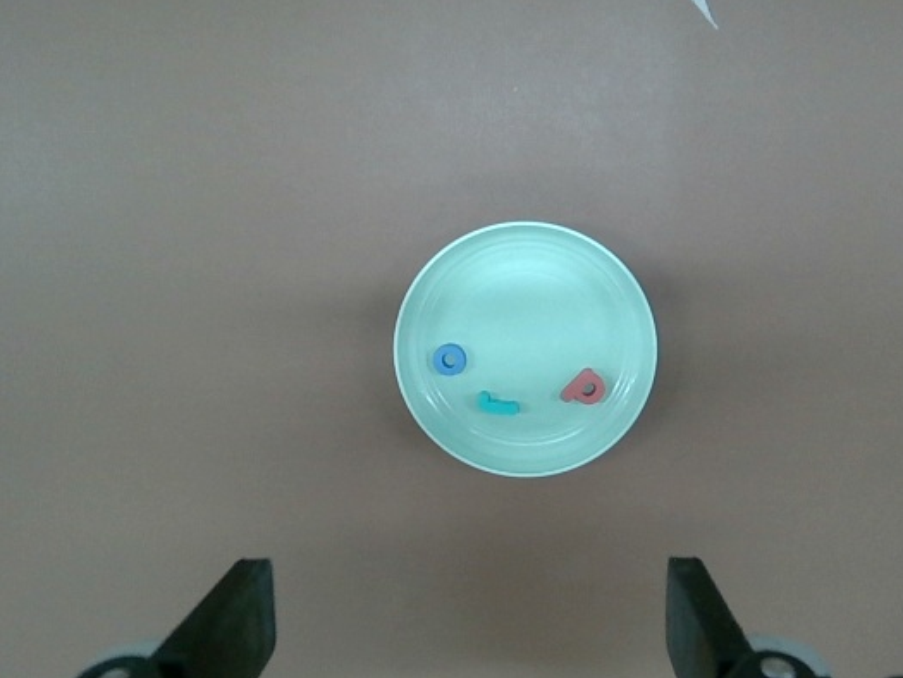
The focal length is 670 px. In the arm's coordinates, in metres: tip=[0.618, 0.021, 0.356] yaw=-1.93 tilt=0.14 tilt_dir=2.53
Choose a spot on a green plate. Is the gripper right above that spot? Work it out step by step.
Green plate: pixel (534, 308)
Going straight down, the gripper lands at: (517, 295)
Offset right in the image ≈ 0.012 m
Offset up in the image ≈ -0.010 m
Image right, in the arm's axes = (cos(yaw), sin(yaw)) = (cos(-1.93), sin(-1.93)) = (-0.352, -0.936)
Image up, in the arm's axes = (-sin(yaw), cos(yaw)) = (0.936, -0.352)
Move = offset right × image right + offset up × image up = 0.012 × (-0.352, -0.936) + (-0.010) × (0.936, -0.352) = (-0.014, -0.008) m
Target = tip + move = (0.618, 0.021) + (-0.014, -0.008) = (0.604, 0.013) m
Length of the move = √((-0.014)² + (-0.008)²) = 0.016 m
Lined up (within 0.02 m)? 0.016 < 0.02, so yes
